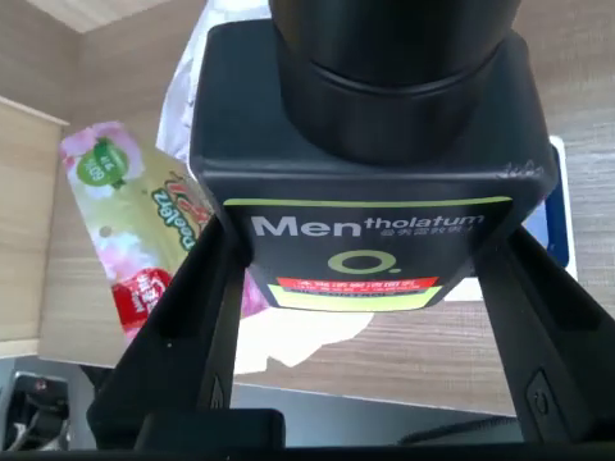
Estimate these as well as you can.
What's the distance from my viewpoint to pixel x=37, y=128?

56.3cm

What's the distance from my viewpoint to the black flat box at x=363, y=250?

9.6cm

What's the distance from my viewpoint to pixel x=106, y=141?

29.0cm

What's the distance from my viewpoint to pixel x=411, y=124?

6.1cm

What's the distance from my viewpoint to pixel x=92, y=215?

26.6cm

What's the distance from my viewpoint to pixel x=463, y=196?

7.4cm

